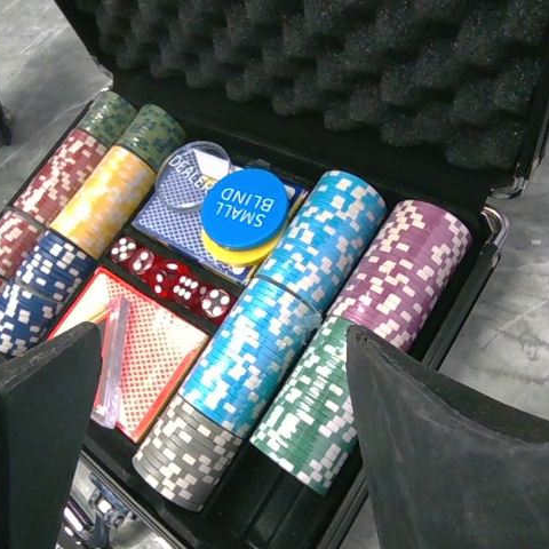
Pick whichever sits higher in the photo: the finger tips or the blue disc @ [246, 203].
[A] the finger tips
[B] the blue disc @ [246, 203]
B
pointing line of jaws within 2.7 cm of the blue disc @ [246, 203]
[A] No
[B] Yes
A
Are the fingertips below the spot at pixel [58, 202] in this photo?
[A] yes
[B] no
A
